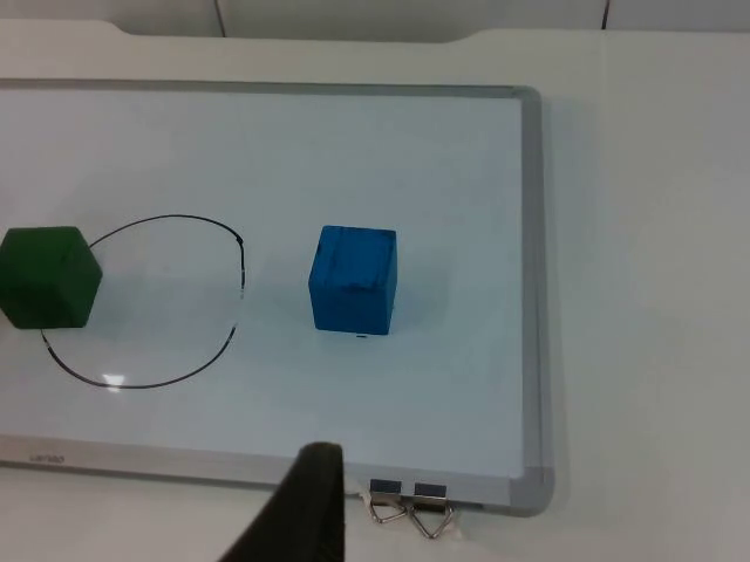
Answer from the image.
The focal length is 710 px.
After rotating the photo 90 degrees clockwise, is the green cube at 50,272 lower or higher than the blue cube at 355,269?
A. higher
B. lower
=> A
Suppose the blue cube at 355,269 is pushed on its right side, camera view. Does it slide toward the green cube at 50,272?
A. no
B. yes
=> B
